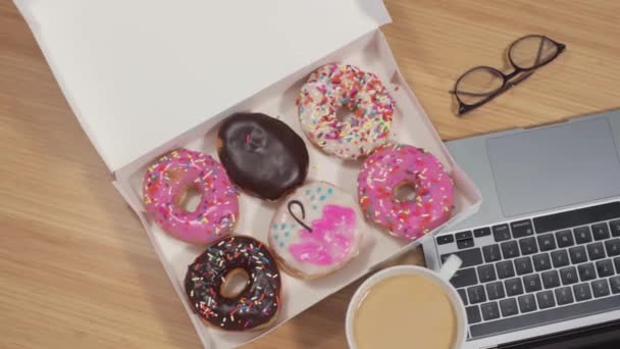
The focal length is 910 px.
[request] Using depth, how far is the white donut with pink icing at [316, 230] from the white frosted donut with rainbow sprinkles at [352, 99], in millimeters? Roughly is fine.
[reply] 143
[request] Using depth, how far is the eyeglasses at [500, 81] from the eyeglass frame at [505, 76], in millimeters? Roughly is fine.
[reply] 8
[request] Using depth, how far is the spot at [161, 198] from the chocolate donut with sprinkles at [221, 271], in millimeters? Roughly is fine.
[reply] 93
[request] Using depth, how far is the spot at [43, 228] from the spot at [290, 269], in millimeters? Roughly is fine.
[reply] 258
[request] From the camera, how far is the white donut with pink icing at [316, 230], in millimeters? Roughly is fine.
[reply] 892
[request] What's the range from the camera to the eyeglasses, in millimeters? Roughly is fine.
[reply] 944
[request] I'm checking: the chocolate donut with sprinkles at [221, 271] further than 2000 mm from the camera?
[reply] No.
